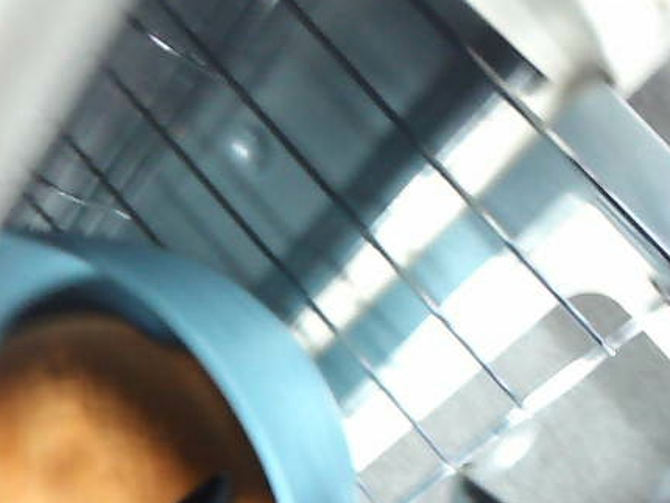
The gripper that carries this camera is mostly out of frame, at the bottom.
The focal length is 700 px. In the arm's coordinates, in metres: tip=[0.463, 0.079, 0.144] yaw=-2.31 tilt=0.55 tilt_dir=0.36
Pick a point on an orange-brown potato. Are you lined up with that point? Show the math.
Orange-brown potato: at (91, 421)
Going straight down, the gripper lands at: (346, 491)
Gap right in the picture ≈ -0.046 m
Gap up in the picture ≈ 0.012 m
Picture right, in the arm's axes = (cos(yaw), sin(yaw)) = (cos(-2.31), sin(-2.31)) = (-0.674, -0.739)
Picture up, in the arm's axes = (-sin(yaw), cos(yaw)) = (0.739, -0.674)
Move = gap right · picture right + gap up · picture up = -0.046 · (-0.674, -0.739) + 0.012 · (0.739, -0.674) = (0.040, 0.026) m
New position = tip + move = (0.463, 0.079) + (0.040, 0.026) = (0.503, 0.105) m
Distance to move = √(0.040² + 0.026²) = 0.048 m
Lined up (within 0.02 m)? 0.048 ≥ 0.02, so no
